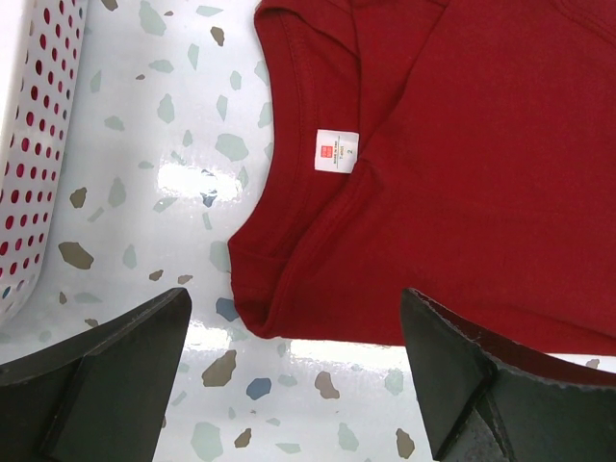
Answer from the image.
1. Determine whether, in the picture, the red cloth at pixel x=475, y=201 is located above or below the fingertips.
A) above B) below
A
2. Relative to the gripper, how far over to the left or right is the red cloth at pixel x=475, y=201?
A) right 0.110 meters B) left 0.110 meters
A
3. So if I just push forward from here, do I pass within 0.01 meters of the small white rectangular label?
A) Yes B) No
B
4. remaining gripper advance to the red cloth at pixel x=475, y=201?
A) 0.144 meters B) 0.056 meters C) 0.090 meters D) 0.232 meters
C
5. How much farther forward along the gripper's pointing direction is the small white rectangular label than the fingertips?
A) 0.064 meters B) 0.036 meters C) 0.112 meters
C
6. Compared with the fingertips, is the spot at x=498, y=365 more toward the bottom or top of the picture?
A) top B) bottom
B
